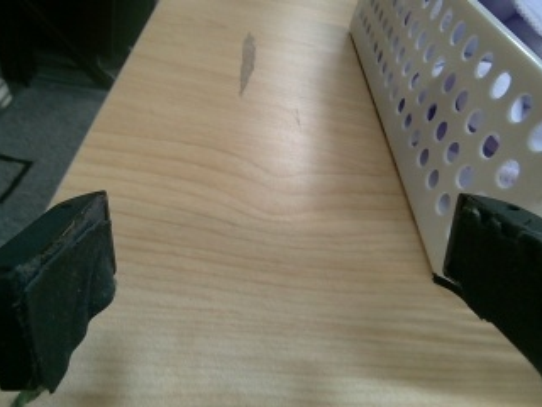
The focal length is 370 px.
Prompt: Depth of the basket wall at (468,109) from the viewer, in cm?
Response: 16.6 cm

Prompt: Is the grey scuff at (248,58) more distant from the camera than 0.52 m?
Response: No

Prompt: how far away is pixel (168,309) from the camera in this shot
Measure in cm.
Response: 13.2 cm

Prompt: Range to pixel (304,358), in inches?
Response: 5.3 in

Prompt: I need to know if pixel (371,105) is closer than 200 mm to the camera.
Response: No

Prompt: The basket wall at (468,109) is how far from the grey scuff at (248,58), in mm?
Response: 158 mm

